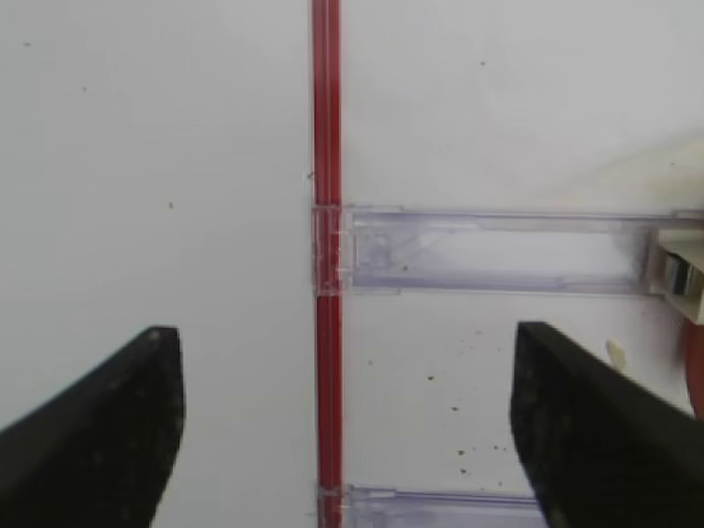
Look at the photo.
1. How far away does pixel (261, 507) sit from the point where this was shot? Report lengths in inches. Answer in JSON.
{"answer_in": 12.4}
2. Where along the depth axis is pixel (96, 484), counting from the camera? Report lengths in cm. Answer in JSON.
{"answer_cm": 8.5}
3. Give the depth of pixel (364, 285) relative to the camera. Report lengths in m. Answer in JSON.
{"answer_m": 0.267}
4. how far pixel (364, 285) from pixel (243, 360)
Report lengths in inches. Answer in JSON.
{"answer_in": 2.6}
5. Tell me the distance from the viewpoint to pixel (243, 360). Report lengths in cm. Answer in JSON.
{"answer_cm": 28.4}
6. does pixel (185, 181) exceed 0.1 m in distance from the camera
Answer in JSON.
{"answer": true}
